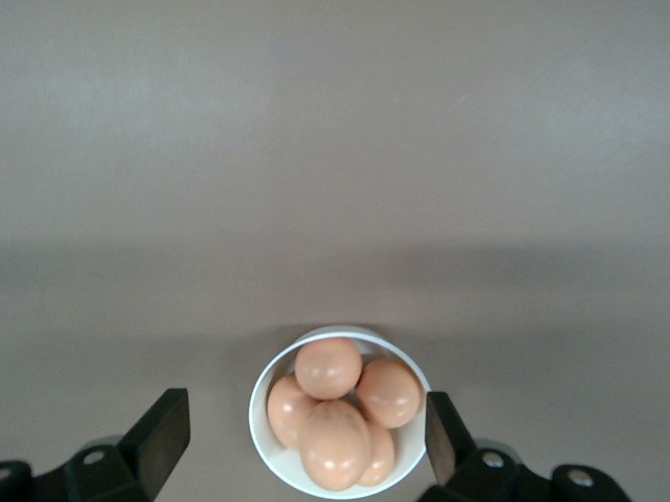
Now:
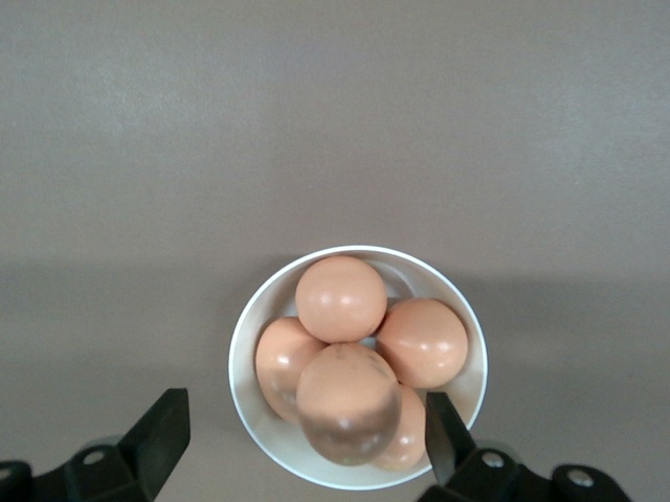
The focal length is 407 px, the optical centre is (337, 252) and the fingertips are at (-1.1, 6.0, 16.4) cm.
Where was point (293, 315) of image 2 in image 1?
[294, 373]
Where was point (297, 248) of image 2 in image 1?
[296, 318]
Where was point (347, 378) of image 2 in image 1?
[331, 431]
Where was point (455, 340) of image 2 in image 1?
[410, 397]
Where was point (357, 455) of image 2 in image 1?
[340, 483]
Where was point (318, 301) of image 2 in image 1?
[311, 373]
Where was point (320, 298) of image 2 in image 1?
[313, 371]
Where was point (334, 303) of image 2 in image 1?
[322, 375]
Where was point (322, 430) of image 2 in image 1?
[315, 464]
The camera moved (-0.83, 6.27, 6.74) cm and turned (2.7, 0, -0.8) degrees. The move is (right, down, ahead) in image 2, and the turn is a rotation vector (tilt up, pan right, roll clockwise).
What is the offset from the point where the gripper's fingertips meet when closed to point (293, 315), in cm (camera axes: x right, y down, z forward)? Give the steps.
Same point in image 1: (294, 373)
Lens distortion: small
With the camera's turn undone = (294, 373) rotated by (-2.7, 0, 0.8) degrees = (291, 394)
Shift in y = 394 − 315 = 79 px
Pixels from centre = 394 − 252 = 142 px
Depth = (focal length × move down − pixels from centre × move ahead) ÷ shift = (407 × 6.27 − 142 × 6.74) ÷ 79 = (2551.89 − 957.08) ÷ 79 = 1594.81 ÷ 79 = 20.2 cm
Right of the camera = (x − centre x) × depth ÷ focal length = (293 − 337) × 20.2 ÷ 407 = -2.2 cm
Down from the camera = (y − centre y) × depth ÷ focal length = (315 − 252) × 20.2 ÷ 407 = 3.1 cm
Offset = (right, down, depth) − fingertips = (-2.2, 3.1, 20.2) − (-1.1, 6.0, 16.4) = (-1.1, -2.9, 3.8) cm
Is that point where the fingertips would close? no
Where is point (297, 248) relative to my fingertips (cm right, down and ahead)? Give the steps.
Same point in image 1: (296, 318)
Lens distortion: small
With the camera's turn undone = (296, 318) rotated by (-2.7, 0, 0.8) degrees = (295, 337)
Shift in y = 337 − 248 = 89 px
Pixels from centre = 337 − 252 = 85 px
Depth = (focal length × move down − pixels from centre × move ahead) ÷ shift = (407 × 6.27 − 85 × 6.74) ÷ 89 = (2551.89 − 572.9) ÷ 89 = 1978.99 ÷ 89 = 22.2 cm
Right of the camera = (x − centre x) × depth ÷ focal length = (297 − 337) × 22.2 ÷ 407 = -2.2 cm
Down from the camera = (y − centre y) × depth ÷ focal length = (248 − 252) × 22.2 ÷ 407 = -0.2 cm
Offset = (right, down, depth) − fingertips = (-2.2, -0.2, 22.2) − (-1.1, 6.0, 16.4) = (-1.1, -6.2, 5.8) cm
Is that point where the fingertips would close? no
